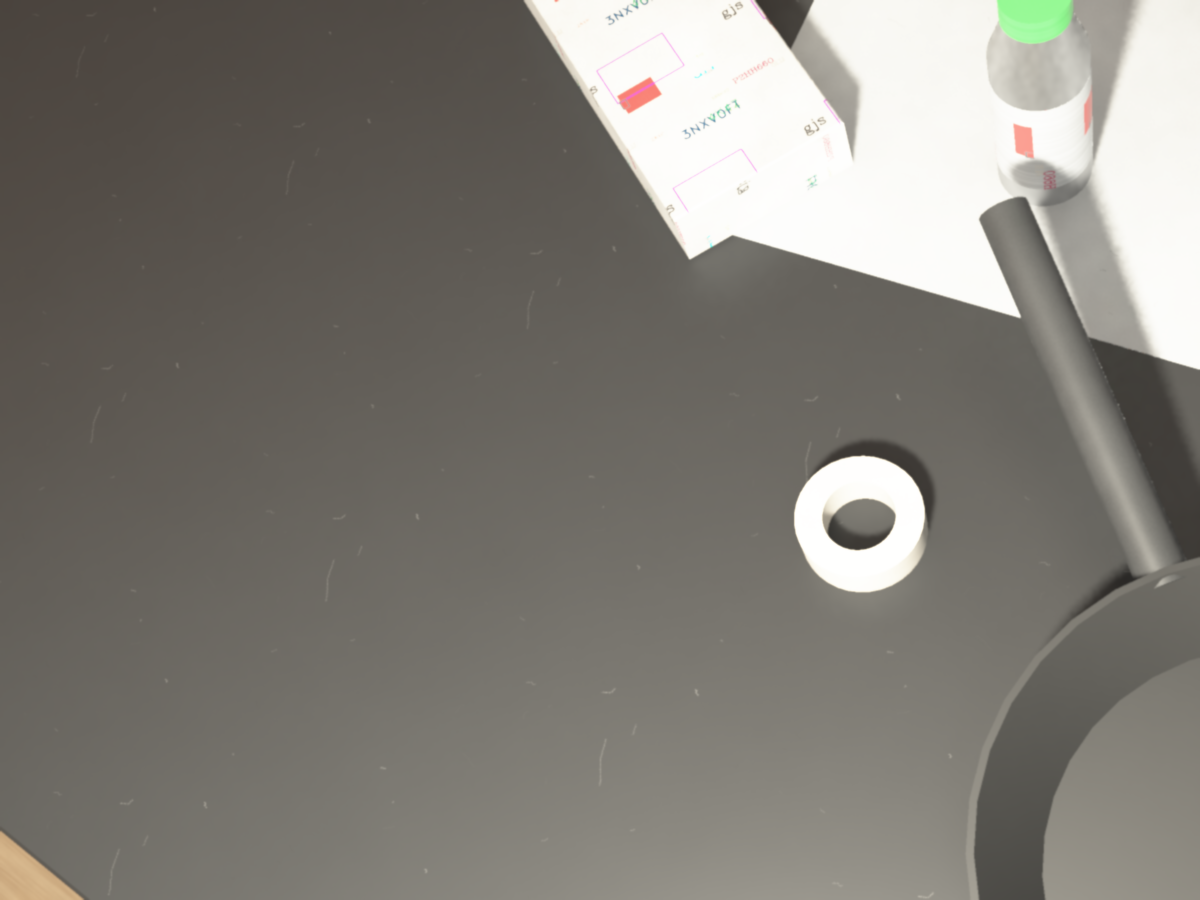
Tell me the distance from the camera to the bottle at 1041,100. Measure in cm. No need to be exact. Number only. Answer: 80
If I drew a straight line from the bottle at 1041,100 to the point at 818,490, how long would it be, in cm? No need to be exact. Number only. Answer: 19
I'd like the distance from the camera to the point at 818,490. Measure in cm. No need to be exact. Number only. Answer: 83
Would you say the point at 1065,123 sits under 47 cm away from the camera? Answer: no
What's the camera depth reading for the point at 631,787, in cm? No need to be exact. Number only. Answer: 81
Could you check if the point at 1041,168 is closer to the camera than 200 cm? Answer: yes
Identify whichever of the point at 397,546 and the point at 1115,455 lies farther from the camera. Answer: point at 397,546
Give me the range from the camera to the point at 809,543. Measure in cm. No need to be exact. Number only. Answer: 82
